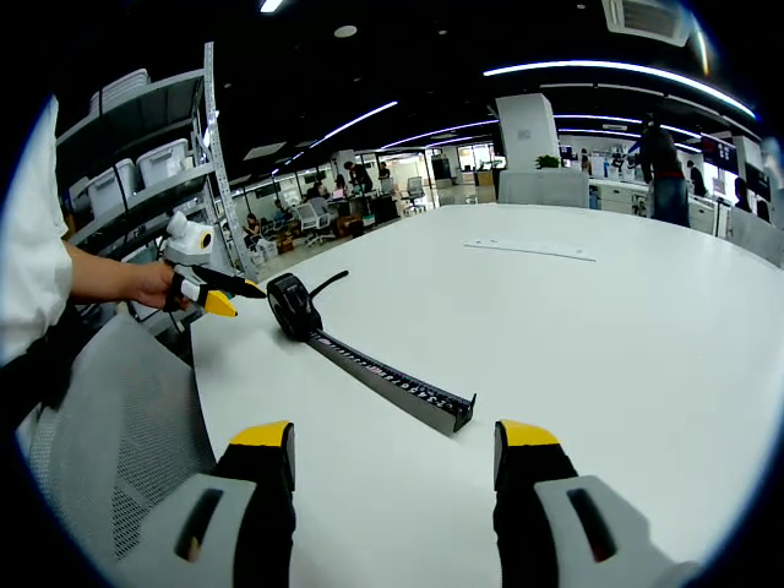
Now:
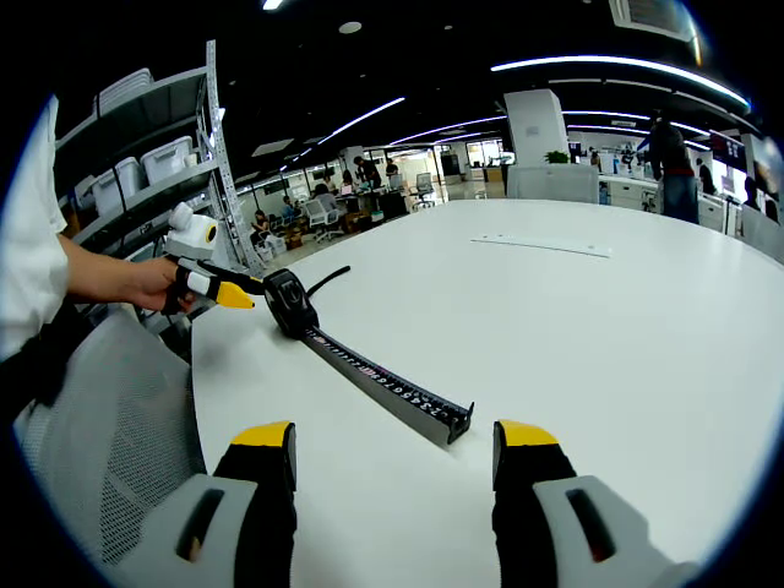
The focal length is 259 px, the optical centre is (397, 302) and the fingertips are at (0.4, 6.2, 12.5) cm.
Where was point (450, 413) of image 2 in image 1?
[454, 405]
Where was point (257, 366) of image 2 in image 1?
[262, 367]
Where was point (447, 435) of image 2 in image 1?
[453, 424]
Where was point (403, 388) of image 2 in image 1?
[410, 384]
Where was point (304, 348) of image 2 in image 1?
[309, 349]
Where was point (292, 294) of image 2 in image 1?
[297, 298]
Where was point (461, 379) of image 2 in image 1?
[461, 374]
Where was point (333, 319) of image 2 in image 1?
[334, 320]
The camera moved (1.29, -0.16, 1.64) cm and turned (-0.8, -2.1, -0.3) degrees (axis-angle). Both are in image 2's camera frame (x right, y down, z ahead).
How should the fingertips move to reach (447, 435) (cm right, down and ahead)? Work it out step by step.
Match in image 1: (453, 424)
Lens distortion: significant, but it mostly cancels in the depth
Without the rotation = (453, 424) rotated by (0.8, 2.1, 0.3) degrees = (462, 421)
Parallax in x = 462 - 447 = 15 px
Pixels from centre = 462 - 397 = 65 px
Depth = (focal length * move right - pixels from centre * move ahead) / parallax = (259 * 1.29 - 65 * 1.64) / 15 = (334.11 - 106.6) / 15 = 227.51 / 15 = 15.2 cm
Right of the camera ~ 3.3 cm
Down from the camera ~ 8.8 cm
From the fingertips = (right, down, depth) - fingertips = (3.3, 8.8, 15.2) - (0.4, 6.2, 12.5) = (2.9, 2.6, 2.7) cm
Between the fingers? no
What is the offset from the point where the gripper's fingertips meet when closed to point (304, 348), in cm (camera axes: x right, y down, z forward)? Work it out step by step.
Match in image 1: (309, 349)
Lens distortion: too large to triangulate
Depth by eye ~ 30.3 cm
Right of the camera ~ -11.5 cm
Down from the camera ~ 5.7 cm
From the fingertips = (right, down, depth) - fingertips = (-11.5, 5.7, 30.3) - (0.4, 6.2, 12.5) = (-11.9, -0.5, 17.8) cm
Between the fingers? no
